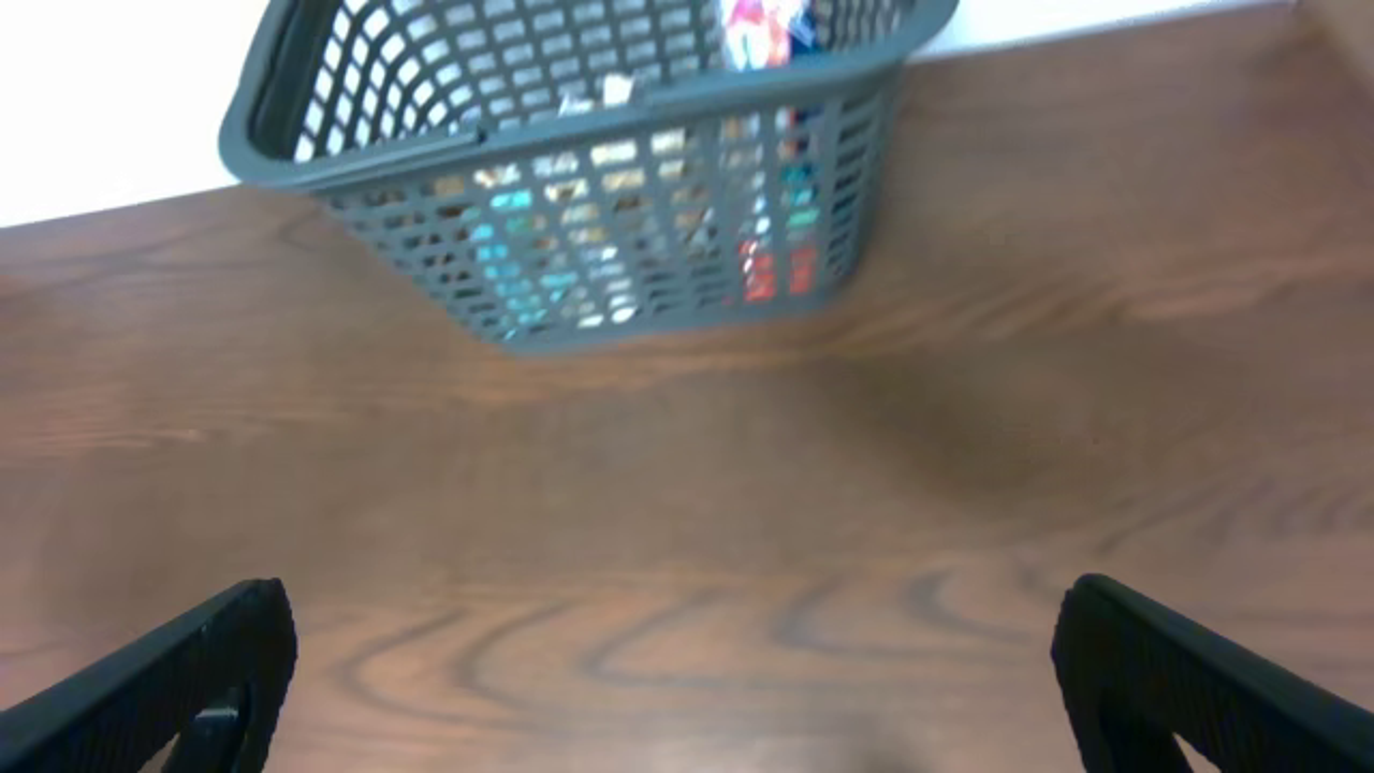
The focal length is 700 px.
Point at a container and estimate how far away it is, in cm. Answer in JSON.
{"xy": [582, 151], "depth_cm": 39.9}
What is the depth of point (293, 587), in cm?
57.1
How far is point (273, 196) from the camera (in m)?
0.82
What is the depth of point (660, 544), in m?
0.53
